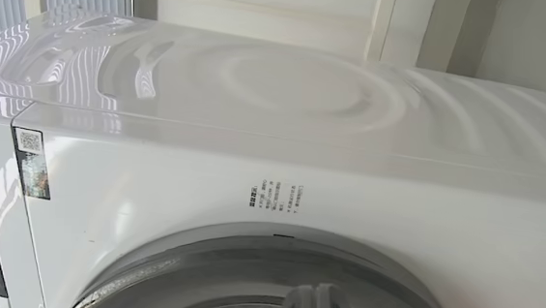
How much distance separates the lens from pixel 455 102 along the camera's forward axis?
0.58m

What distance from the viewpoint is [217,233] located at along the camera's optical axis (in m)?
0.43

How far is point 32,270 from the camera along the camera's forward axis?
1.609ft

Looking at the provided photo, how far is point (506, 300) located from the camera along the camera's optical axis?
46.1 cm

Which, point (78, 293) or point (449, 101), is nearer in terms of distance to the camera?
point (78, 293)

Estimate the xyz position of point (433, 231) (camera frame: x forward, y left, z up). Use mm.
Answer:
(432, -150, -71)

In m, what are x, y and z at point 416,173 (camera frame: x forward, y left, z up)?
(0.421, -0.128, -0.018)

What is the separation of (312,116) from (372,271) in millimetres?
169

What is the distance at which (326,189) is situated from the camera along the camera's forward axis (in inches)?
16.66

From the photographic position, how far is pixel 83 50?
0.57 m

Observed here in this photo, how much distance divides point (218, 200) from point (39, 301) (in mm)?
245

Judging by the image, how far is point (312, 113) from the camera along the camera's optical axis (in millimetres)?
496

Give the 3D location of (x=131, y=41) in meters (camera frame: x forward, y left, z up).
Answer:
(0.628, 0.176, 0.139)

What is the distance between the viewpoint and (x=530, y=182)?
431 mm

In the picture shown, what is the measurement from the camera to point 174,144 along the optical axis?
421 millimetres

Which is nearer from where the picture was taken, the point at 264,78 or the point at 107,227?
the point at 107,227

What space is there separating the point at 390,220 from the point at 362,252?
0.135 feet

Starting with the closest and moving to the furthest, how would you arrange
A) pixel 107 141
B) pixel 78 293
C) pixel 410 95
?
pixel 107 141 → pixel 78 293 → pixel 410 95

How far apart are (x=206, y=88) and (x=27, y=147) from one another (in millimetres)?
183

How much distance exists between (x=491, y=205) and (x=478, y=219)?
0.055ft

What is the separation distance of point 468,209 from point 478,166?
4.9 cm

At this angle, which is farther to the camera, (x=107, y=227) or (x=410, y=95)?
(x=410, y=95)

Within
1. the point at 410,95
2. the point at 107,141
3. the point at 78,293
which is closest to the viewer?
the point at 107,141
